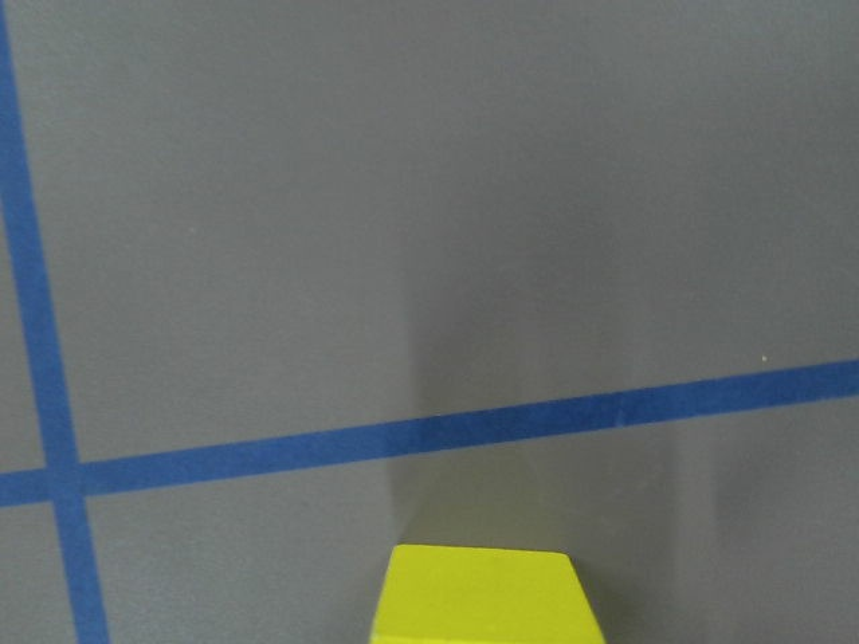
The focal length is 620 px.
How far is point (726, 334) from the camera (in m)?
0.170
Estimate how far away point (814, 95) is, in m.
0.164
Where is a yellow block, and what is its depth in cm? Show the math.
Location: (446, 596)
Edges: (383, 594), (583, 594)
Size in pixels = 583 - 383 = 200 px
Actual size ≈ 4.8 cm
Depth = focal length * actual size / size in pixels = 620 * 4.8 / 200 = 14.9 cm
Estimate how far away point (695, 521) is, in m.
0.174
